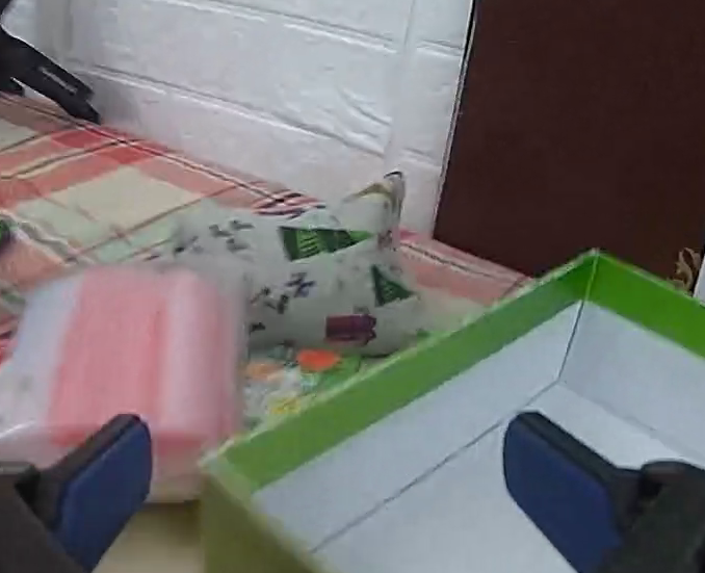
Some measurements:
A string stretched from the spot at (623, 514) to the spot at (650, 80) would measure 36.5 centimeters.
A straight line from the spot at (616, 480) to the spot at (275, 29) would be 48.0 centimeters long.
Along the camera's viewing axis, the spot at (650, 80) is 40.5 centimeters out.
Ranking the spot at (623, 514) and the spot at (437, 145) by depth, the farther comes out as the spot at (437, 145).
